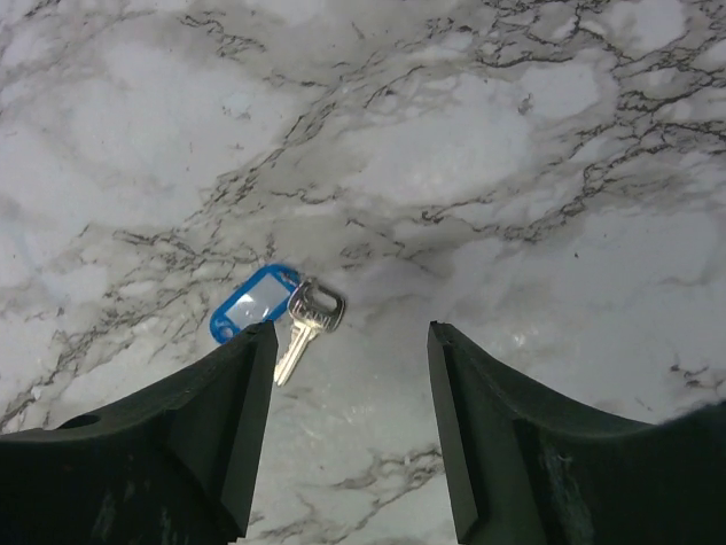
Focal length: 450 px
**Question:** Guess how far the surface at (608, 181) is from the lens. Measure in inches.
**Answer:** 7.5 inches

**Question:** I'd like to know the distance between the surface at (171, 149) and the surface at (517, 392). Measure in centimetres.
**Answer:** 18.9 centimetres

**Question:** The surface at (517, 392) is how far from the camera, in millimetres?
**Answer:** 85 millimetres

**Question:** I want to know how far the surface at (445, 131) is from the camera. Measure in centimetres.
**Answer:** 19.5 centimetres

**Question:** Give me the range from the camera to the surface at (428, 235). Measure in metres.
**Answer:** 0.200 metres

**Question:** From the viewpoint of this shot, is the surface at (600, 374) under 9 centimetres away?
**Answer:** no

